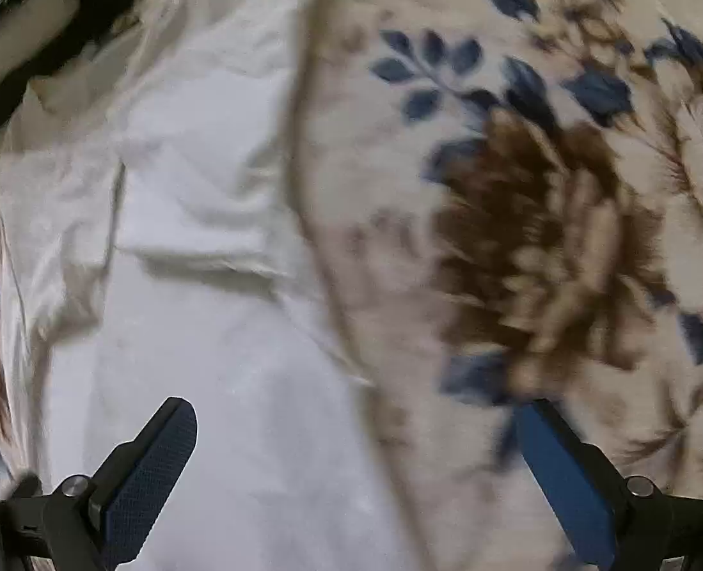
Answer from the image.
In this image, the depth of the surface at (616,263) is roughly 0.204 m.
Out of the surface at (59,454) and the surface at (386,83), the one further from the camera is the surface at (59,454).
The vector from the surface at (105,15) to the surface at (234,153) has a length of 0.279 m.
